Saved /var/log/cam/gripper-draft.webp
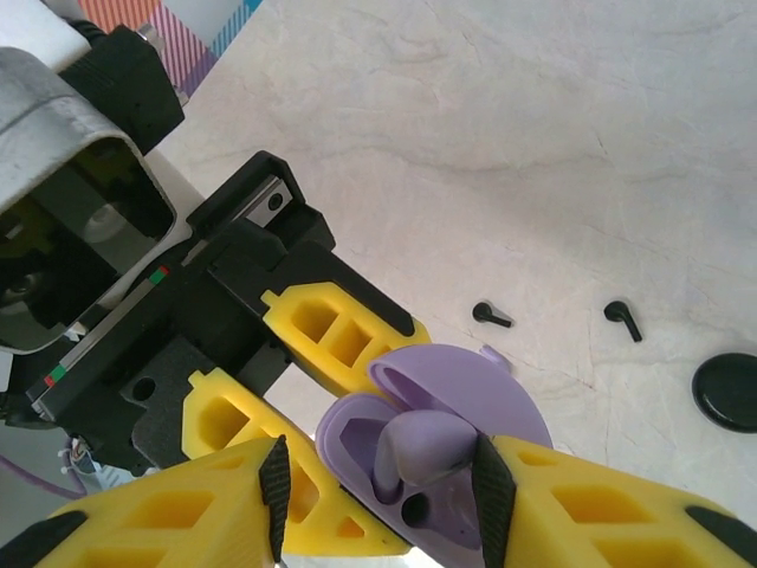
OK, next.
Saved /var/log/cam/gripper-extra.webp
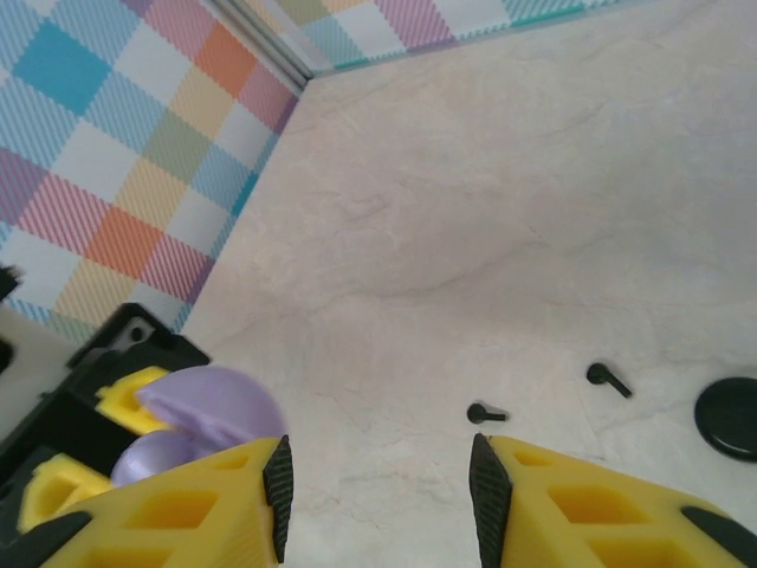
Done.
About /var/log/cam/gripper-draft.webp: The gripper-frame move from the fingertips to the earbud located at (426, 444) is 0.9 cm to the right, 0.5 cm up and 0.1 cm back.
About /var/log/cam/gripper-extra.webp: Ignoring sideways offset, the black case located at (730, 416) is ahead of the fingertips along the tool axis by 14.1 cm.
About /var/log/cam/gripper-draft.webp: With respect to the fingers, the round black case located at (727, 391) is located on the right.
